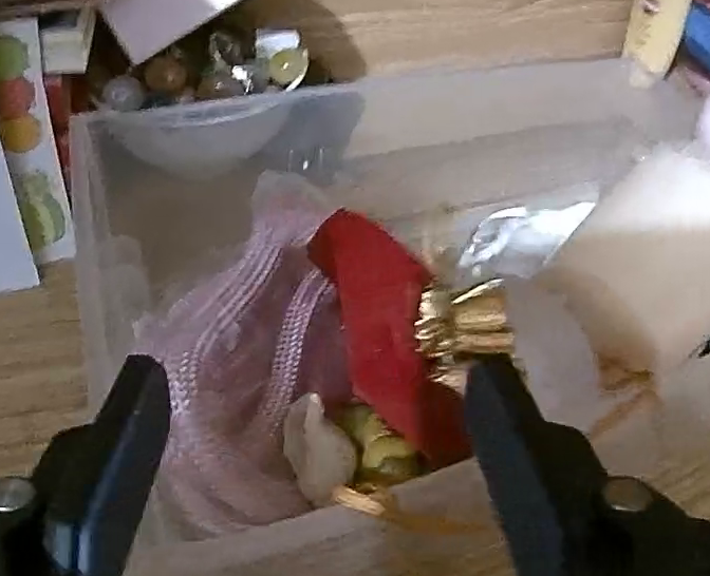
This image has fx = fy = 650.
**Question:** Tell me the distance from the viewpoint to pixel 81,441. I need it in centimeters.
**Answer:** 8.7 centimetres

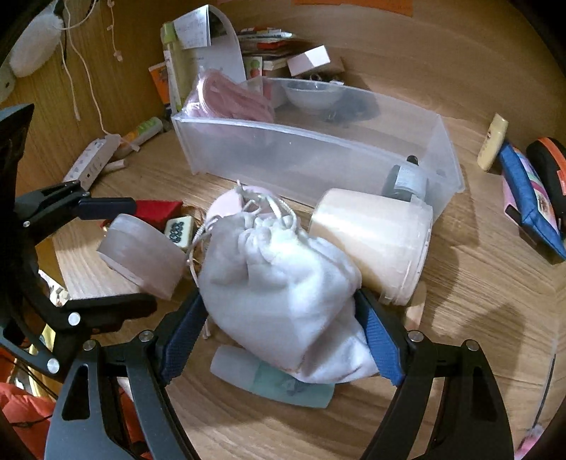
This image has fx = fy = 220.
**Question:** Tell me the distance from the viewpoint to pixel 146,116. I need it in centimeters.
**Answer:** 35.5 centimetres

